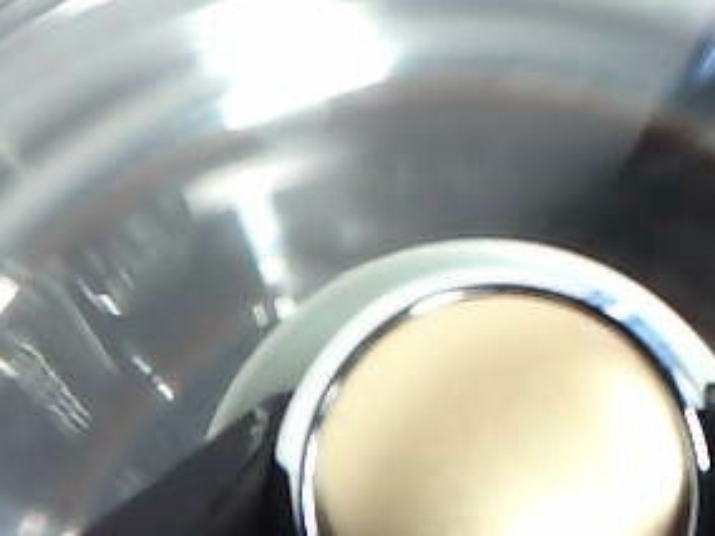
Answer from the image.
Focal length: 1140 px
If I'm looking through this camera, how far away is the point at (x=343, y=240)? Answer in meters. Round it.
around 0.23 meters
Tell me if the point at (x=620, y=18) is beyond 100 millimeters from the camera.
yep
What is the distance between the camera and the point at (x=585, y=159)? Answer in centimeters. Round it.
around 22 centimeters
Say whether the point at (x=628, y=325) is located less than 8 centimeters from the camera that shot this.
nope
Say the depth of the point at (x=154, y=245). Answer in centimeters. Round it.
around 22 centimeters
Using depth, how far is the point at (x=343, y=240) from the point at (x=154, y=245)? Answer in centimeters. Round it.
around 4 centimeters
